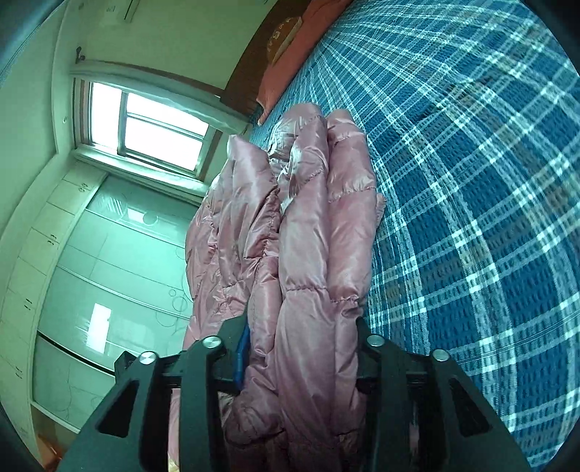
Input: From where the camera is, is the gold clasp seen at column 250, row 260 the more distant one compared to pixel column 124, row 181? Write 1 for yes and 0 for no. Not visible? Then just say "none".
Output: none
